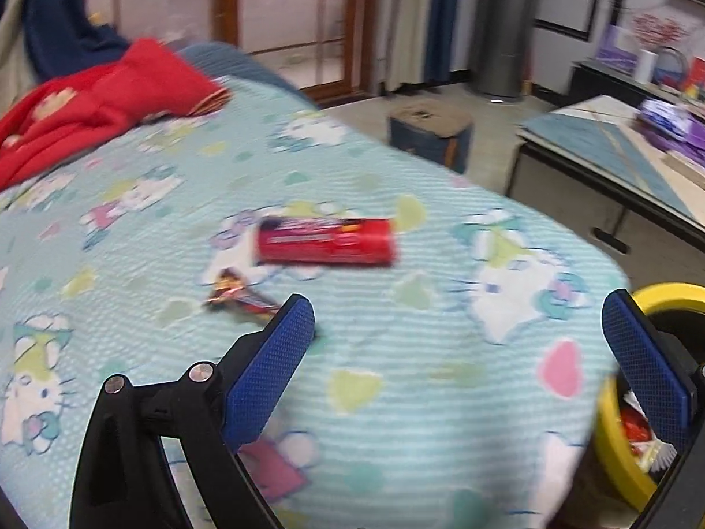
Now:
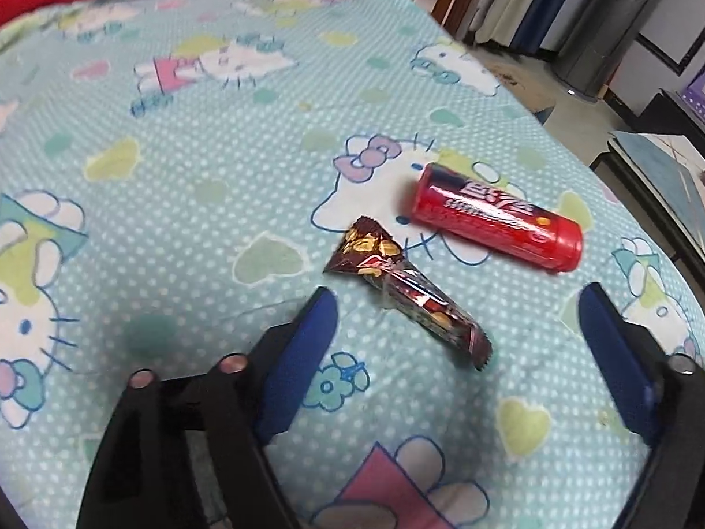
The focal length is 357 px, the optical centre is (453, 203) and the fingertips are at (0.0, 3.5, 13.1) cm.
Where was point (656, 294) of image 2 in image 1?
[510, 252]
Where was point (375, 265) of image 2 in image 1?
[227, 295]
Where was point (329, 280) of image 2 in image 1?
[210, 314]
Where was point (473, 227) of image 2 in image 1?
[300, 251]
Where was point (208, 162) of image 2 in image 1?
[135, 266]
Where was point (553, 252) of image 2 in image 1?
[367, 249]
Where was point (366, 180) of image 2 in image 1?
[234, 245]
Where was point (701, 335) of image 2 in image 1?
[590, 272]
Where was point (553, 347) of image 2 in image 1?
[384, 324]
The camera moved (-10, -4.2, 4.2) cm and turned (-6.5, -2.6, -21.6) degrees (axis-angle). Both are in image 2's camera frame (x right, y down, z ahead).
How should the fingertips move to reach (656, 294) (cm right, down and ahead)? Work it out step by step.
Same point in image 1: (510, 252)
Lens distortion: too large to triangulate
Depth by eye ≈ 21.3 cm
Right of the camera ≈ 14.0 cm
Down from the camera ≈ 6.3 cm
Offset = (right, down, depth) − fingertips = (14.0, 6.3, 21.3) − (0.0, 3.5, 13.1) = (14.0, 2.8, 8.2) cm
Between the fingers? no
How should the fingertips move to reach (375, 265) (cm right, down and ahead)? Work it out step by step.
Same point in image 1: (227, 295)
Lens distortion: too large to triangulate
Depth by eye ≈ 14.1 cm
Right of the camera = (x − centre x) × depth ÷ focal length = (375 − 453) × 14.1 ÷ 357 = -3.1 cm
Down from the camera = (y − centre y) × depth ÷ focal length = (265 − 203) × 14.1 ÷ 357 = 2.4 cm
Offset = (right, down, depth) − fingertips = (-3.1, 2.4, 14.1) − (0.0, 3.5, 13.1) = (-3.1, -1.1, 1.0) cm
Between the fingers? maybe
